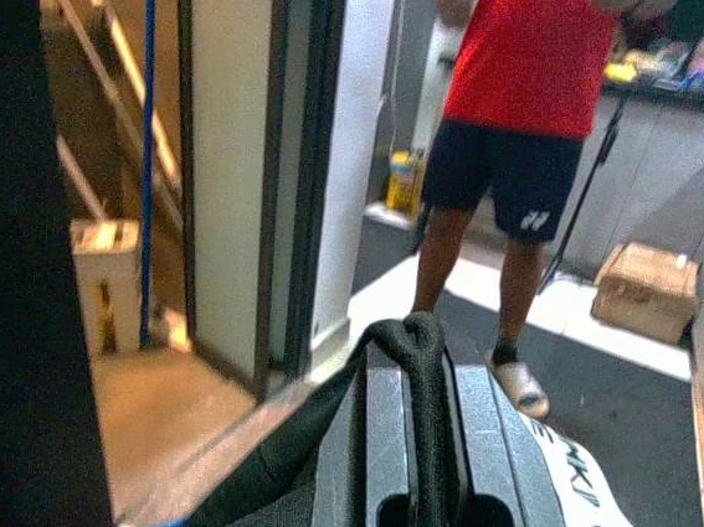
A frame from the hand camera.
Input: I'd like the distance from the camera to the spot at [512, 473]. Answer in centimetres. A rough figure will do.
Output: 7 centimeters, roughly.
Input: what is distance of the spot at [560, 19] to the camera
Answer in centimetres. A rough figure will do.
Output: It's about 101 centimeters away.
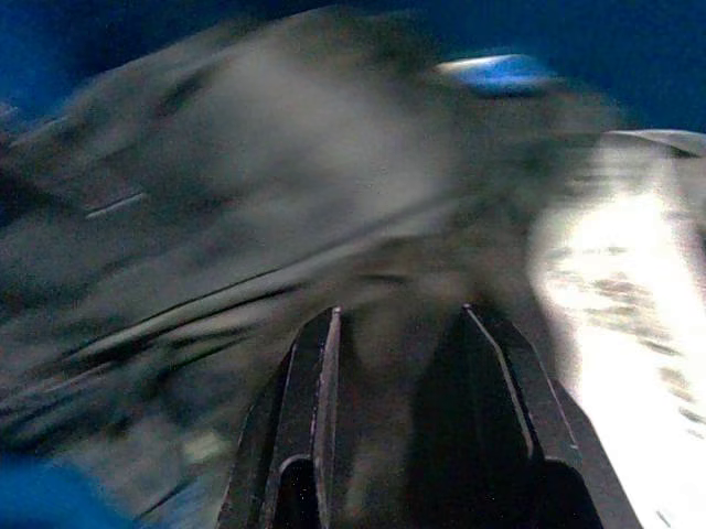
Input: I'd like the distance from the camera to the spot at [579, 511]. Answer in centimetres. A rough figure will do.
Output: 6 centimeters, roughly.
Input: what is distance of the spot at [319, 378] to the camera
Answer in centimetres. A rough figure will do.
Output: It's about 8 centimeters away.
